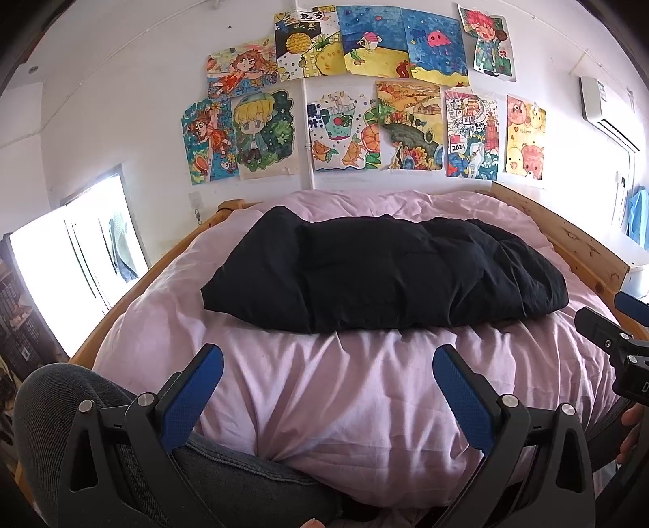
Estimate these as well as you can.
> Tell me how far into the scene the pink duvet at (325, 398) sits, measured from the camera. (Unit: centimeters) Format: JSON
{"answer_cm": 21.5}
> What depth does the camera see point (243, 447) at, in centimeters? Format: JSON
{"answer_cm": 19.1}
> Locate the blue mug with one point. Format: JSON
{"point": null}
